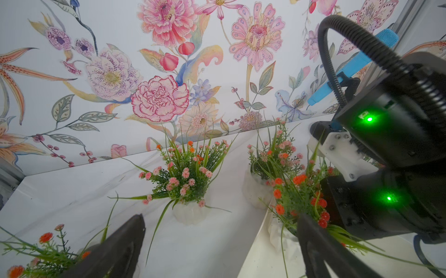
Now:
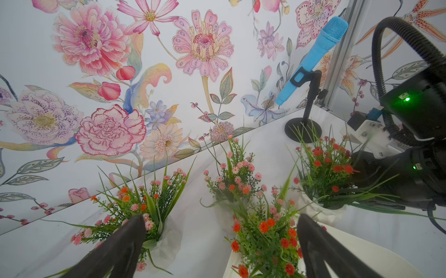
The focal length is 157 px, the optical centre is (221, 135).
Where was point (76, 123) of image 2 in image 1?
[135, 85]
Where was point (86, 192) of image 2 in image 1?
[125, 150]
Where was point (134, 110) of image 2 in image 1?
[183, 83]
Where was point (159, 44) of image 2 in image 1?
[220, 27]
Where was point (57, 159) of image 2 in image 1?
[111, 115]
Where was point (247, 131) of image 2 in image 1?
[273, 125]
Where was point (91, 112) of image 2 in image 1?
[149, 78]
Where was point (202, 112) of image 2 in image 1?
[239, 98]
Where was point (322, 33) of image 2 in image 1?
hidden
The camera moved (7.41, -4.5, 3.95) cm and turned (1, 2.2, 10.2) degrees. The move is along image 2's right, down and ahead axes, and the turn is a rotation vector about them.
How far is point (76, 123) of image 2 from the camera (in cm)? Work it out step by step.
Same point in image 1: (135, 85)
Lens distortion: small
With the camera's turn undone = (135, 85) rotated by (-1, -2.2, -10.2) degrees = (120, 104)
Shift in x = 120 - 76 = 44 px
Pixels from centre = 120 - 221 = -101 px
Depth = (focal length × move right - pixels from centre × move ahead) / shift = (157 × 7.41 - (-101) × 3.95) / 44 = (1163.37 - (-398.95)) / 44 = 1562.32 / 44 = 35.5 cm
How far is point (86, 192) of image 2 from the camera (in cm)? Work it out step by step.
Same point in image 1: (125, 150)
Lens distortion: small
With the camera's turn undone = (125, 150) rotated by (-1, -2.2, -10.2) degrees = (121, 171)
Shift in x = 121 - 86 = 35 px
Pixels from centre = 121 - 221 = -100 px
Depth = (focal length × move right - pixels from centre × move ahead) / shift = (157 × 7.41 - (-100) × 3.95) / 35 = (1163.37 - (-395)) / 35 = 1558.37 / 35 = 44.5 cm
